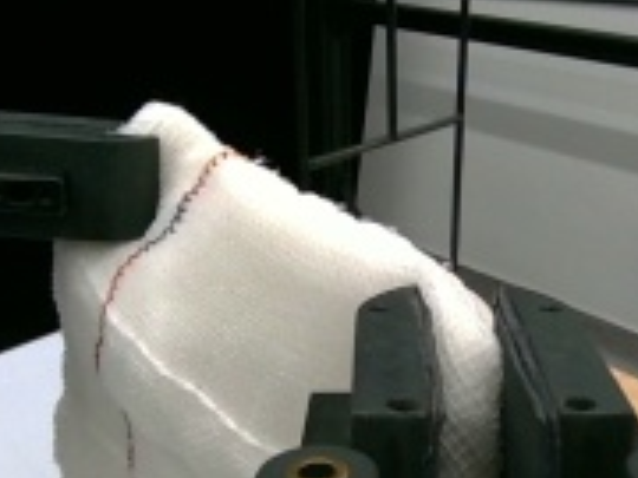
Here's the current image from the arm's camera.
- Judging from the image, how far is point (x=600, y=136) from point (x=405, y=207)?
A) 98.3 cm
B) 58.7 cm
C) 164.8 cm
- B)
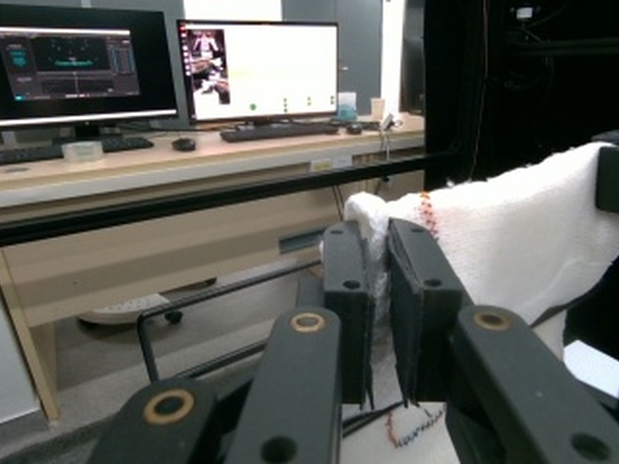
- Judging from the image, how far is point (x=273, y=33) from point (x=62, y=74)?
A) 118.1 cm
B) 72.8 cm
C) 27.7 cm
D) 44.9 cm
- B)
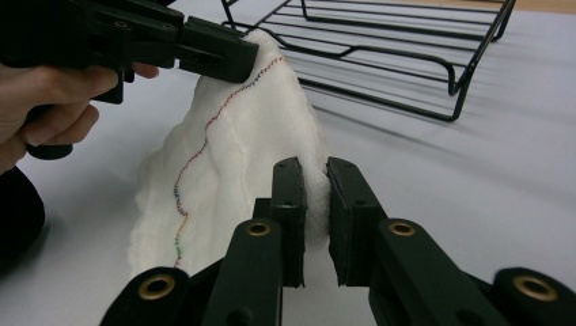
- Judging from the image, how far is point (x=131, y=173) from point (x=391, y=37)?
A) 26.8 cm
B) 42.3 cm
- A)
